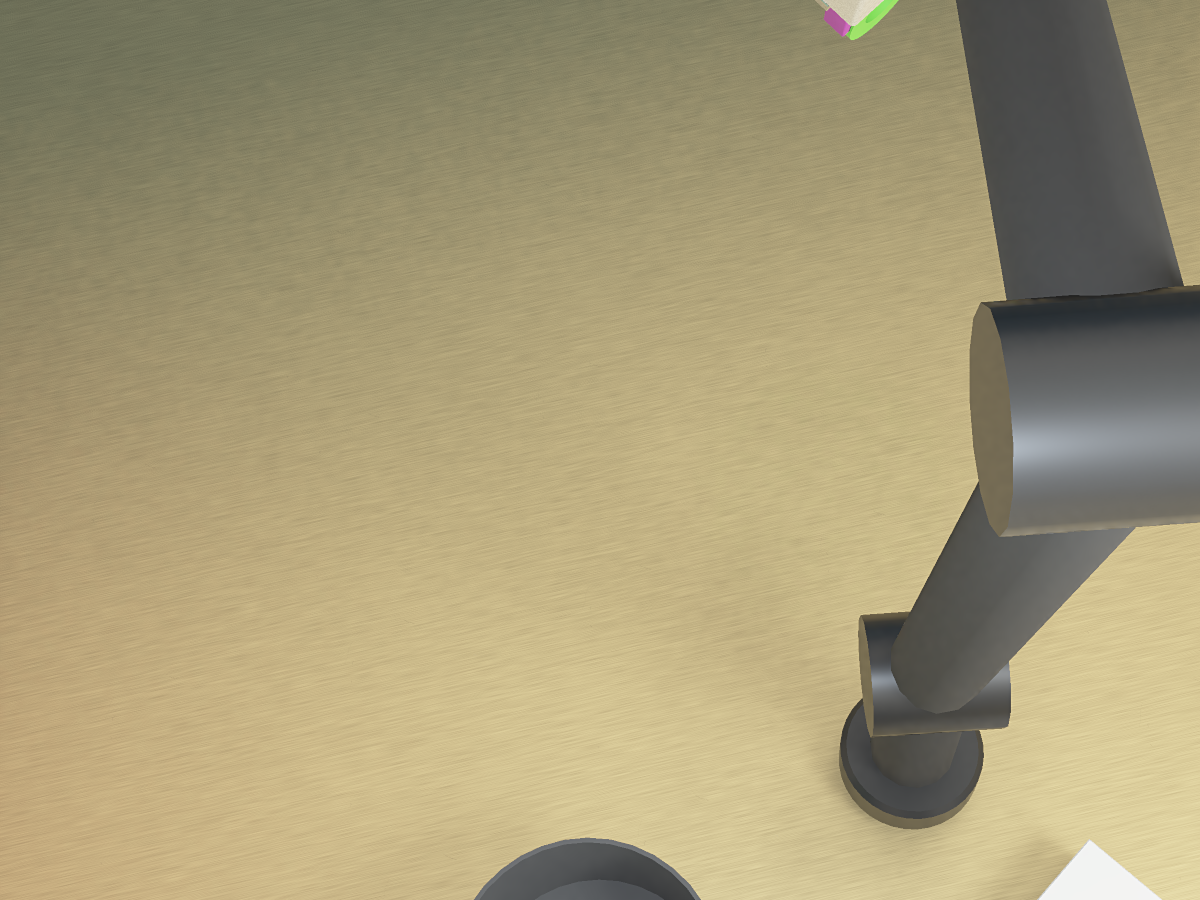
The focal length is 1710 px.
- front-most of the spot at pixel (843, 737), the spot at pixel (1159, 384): The spot at pixel (1159, 384).
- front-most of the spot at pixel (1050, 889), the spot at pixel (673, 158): The spot at pixel (1050, 889).
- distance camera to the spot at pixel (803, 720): 121 centimeters.
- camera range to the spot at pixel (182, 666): 126 centimeters.
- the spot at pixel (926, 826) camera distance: 116 centimeters.
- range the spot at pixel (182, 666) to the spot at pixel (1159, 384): 92 centimeters.
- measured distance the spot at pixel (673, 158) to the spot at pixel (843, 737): 53 centimeters.
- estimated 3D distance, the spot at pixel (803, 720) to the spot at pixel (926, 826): 11 centimeters.
